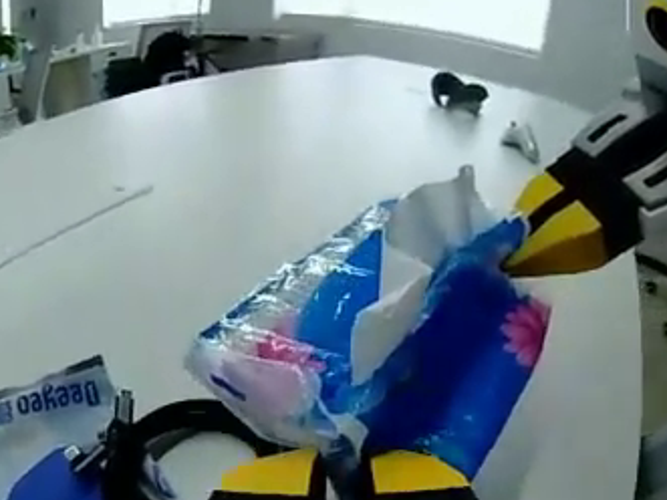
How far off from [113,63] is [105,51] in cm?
54.1

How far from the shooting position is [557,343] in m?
0.31

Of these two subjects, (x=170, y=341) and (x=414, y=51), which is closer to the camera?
(x=170, y=341)

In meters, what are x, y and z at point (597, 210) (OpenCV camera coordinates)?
(0.111, -0.018, 0.154)

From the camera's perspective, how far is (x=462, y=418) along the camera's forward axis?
13.5cm

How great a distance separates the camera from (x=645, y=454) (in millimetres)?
219

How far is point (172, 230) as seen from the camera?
0.42 m

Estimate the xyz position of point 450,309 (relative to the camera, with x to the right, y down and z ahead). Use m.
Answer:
(0.043, 0.021, 0.151)

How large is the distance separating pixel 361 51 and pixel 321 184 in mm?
2153

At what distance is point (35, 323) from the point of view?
0.29 metres

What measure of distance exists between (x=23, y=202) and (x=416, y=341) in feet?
1.84

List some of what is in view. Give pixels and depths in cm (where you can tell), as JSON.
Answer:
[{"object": "black cable coil", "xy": [134, 478]}, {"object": "blue plastic tissue pack", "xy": [438, 361], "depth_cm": 14.1}, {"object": "table", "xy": [307, 156], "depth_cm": 62.1}, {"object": "white strip", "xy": [45, 208], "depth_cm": 44.9}]

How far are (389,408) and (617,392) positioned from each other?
261mm

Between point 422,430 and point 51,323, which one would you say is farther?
point 51,323

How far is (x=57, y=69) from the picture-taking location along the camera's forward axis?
2.44 m

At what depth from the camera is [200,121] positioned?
0.76m

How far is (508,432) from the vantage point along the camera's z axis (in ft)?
0.79
